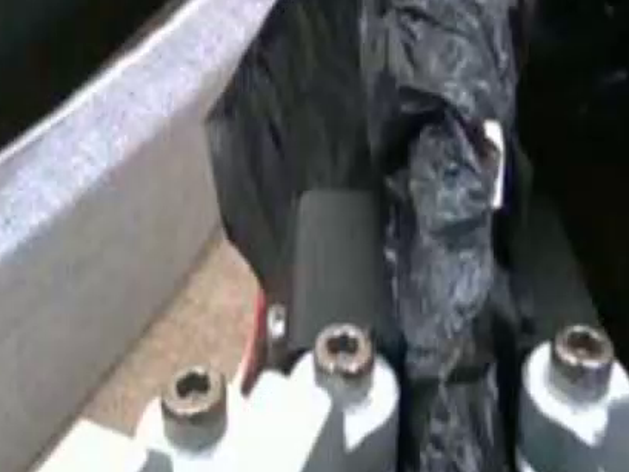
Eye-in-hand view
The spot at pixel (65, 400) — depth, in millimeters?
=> The depth of the spot at pixel (65, 400) is 541 millimeters.
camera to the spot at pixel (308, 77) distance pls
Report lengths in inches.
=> The spot at pixel (308, 77) lies at roughly 5.7 inches from the camera.
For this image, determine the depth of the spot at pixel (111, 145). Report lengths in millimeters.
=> The depth of the spot at pixel (111, 145) is 469 millimeters.
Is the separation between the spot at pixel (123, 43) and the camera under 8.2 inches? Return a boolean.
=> false
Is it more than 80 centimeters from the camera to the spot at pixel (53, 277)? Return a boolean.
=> false
